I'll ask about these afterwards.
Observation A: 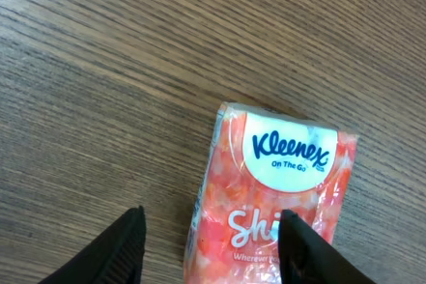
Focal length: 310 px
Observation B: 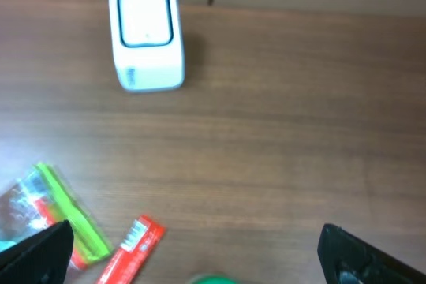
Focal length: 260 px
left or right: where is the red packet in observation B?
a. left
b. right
a
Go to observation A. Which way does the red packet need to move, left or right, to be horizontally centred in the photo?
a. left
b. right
a
